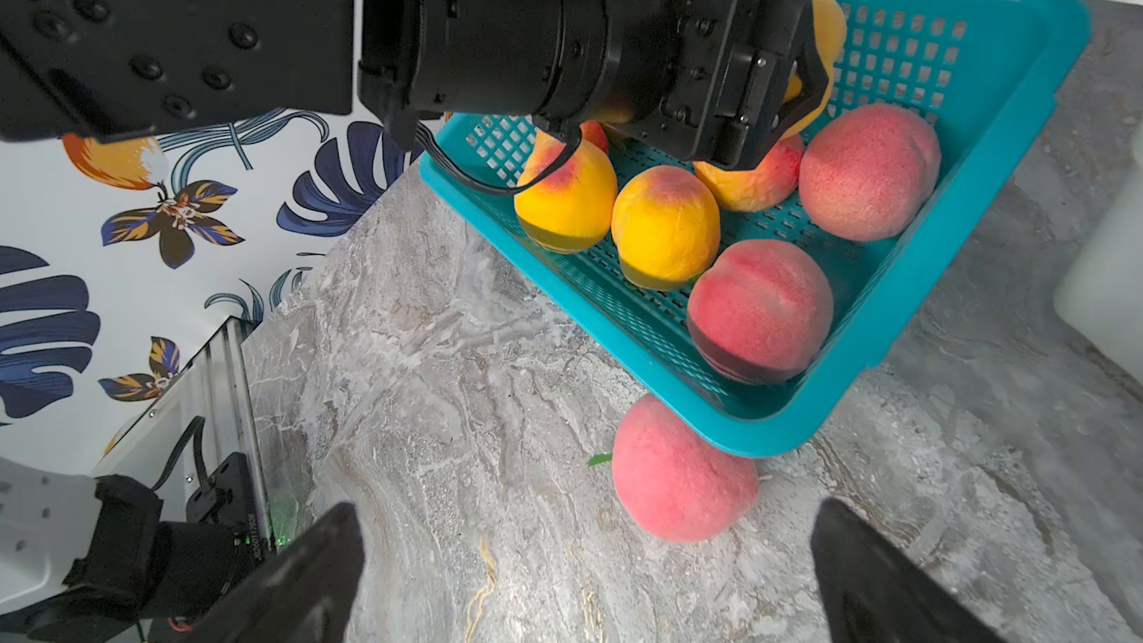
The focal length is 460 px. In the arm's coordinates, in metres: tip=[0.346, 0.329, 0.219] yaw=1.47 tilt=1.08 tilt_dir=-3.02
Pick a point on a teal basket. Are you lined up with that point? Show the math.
Teal basket: at (960, 46)
Going straight down, the gripper lands at: (736, 566)
Error right in the image ≈ 0.171 m
Error up in the image ≈ 0.225 m
Image right, in the arm's axes = (cos(yaw), sin(yaw)) = (cos(1.47), sin(1.47)) = (0.101, 0.995)
Image up, in the arm's axes = (-sin(yaw), cos(yaw)) = (-0.995, 0.101)
Move = error right · image right + error up · image up = 0.171 · (0.101, 0.995) + 0.225 · (-0.995, 0.101) = (-0.207, 0.193) m
New position = tip + move = (0.346, 0.329) + (-0.207, 0.193) = (0.139, 0.522) m
Distance to move = √((-0.207)² + 0.193²) = 0.283 m
Lined up (within 0.02 m)? 0.283 ≥ 0.02, so no
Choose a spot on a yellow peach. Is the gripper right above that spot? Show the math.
Yellow peach: at (664, 211)
Going straight down, the gripper lands at: (736, 566)
Error right in the image ≈ -0.005 m
Error up in the image ≈ 0.181 m
Image right, in the arm's axes = (cos(yaw), sin(yaw)) = (cos(1.47), sin(1.47)) = (0.101, 0.995)
Image up, in the arm's axes = (-sin(yaw), cos(yaw)) = (-0.995, 0.101)
Move = error right · image right + error up · image up = -0.005 · (0.101, 0.995) + 0.181 · (-0.995, 0.101) = (-0.181, 0.013) m
New position = tip + move = (0.346, 0.329) + (-0.181, 0.013) = (0.165, 0.342) m
Distance to move = √((-0.181)² + 0.013²) = 0.181 m
Lined up (within 0.02 m)? 0.181 ≥ 0.02, so no
